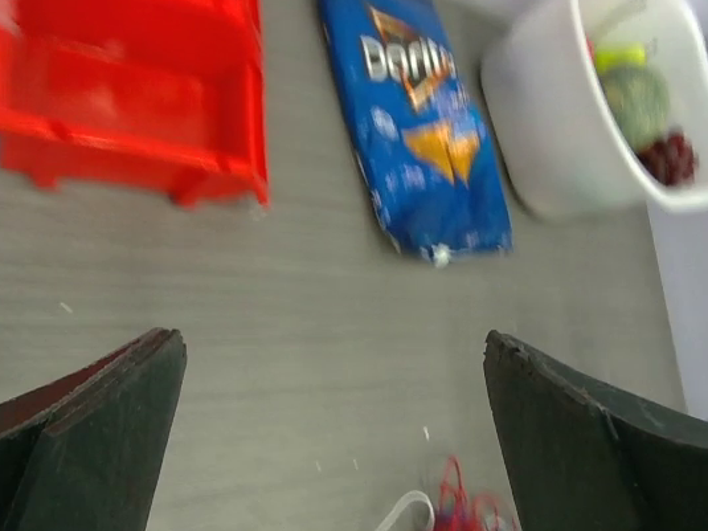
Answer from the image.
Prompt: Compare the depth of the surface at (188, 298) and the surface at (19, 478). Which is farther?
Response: the surface at (188, 298)

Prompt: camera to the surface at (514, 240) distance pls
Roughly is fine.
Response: 60 cm

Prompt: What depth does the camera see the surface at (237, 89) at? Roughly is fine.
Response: 39 cm

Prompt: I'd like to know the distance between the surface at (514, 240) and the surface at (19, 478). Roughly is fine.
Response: 58 cm

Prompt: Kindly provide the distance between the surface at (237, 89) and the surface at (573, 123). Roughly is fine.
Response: 33 cm

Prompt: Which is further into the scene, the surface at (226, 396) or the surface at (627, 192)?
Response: the surface at (627, 192)

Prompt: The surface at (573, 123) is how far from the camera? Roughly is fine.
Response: 52 cm

